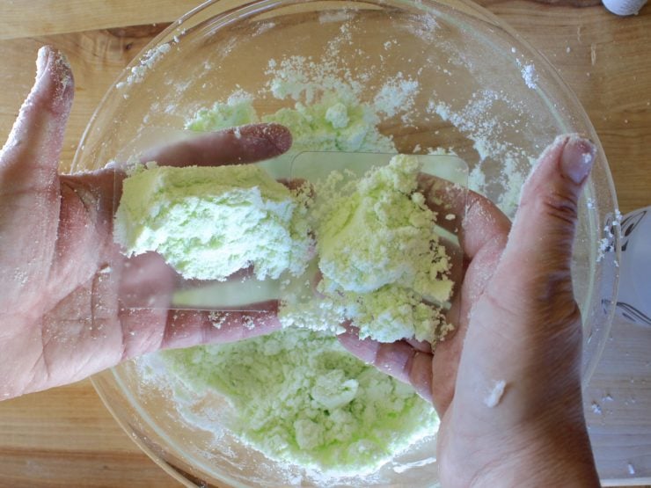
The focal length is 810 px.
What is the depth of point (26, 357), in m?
0.339
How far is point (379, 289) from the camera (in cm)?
33.3
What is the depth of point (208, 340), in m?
0.376
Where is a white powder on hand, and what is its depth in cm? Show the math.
Pixel: (213, 221)
Edge pixels: (120, 205), (310, 238)
Apparent span = √((310 - 120)² + (238 - 205)²) = 193 px
Real span ≈ 7.7 cm
Distance from the camera = focal length × real span / apparent span = 810 × 7.7 / 193 = 32.3 cm
